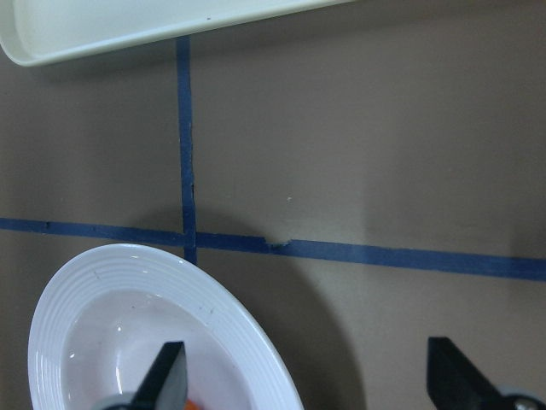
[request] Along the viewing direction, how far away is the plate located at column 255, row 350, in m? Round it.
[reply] Approx. 0.20 m.
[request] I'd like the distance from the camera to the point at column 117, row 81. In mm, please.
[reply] Approx. 262 mm.
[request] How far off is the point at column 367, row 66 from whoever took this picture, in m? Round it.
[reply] Approx. 0.19 m.
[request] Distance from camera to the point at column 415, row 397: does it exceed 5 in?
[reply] Yes.
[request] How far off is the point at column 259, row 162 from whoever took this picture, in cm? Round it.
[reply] Approx. 22 cm.
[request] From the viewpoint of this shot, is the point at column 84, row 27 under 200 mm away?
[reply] No.
